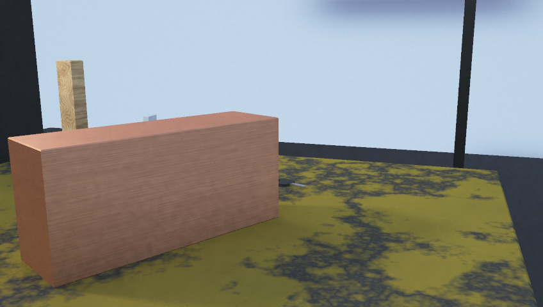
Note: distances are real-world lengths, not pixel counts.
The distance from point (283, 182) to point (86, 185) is 29 cm.
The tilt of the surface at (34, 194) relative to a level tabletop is 90°.
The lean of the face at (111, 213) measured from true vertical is 0°.
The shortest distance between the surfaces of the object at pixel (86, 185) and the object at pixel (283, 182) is 8 cm.
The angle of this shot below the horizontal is 12°.
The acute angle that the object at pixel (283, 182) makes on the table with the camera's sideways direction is 40°.
